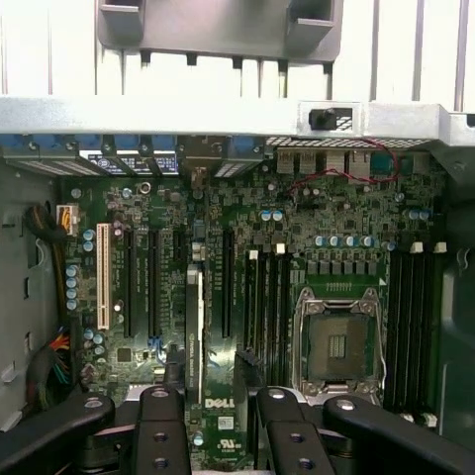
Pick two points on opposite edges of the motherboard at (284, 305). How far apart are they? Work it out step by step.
True size ≈ 29.2 cm
Edge pixels: (70, 332), (415, 289)
Size in the image = √((415 − 70)² + (332 − 289)²) = 348 px
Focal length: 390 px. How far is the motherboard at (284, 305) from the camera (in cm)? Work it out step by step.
Depth = focal length × true size / size in the image = 390 × 29.2 / 348 = 32.7 cm
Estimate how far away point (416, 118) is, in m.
0.175
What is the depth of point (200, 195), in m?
0.323
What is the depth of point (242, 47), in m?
0.333
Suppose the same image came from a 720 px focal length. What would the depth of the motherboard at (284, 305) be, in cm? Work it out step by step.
Depth = focal length × true size / size in the image = 720 × 29.2 / 348 = 60.4 cm
